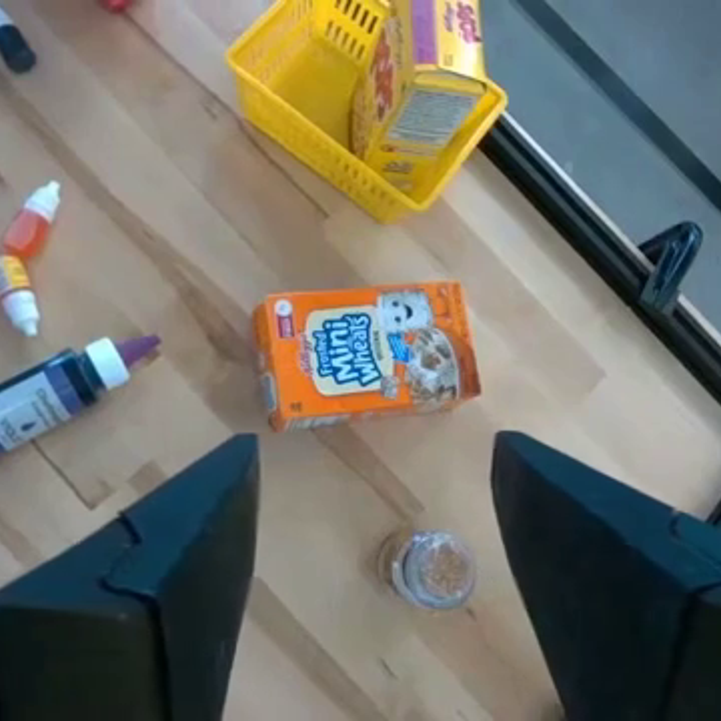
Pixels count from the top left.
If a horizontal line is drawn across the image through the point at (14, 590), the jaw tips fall above it.
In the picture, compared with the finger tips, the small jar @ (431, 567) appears lower.
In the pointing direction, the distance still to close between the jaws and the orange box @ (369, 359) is 253 mm.
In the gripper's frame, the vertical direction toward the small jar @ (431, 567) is down.
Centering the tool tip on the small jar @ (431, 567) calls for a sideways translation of 42 mm right.
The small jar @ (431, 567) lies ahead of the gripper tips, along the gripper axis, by 180 mm.
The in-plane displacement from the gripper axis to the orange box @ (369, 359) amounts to 12 mm right and 78 mm down.
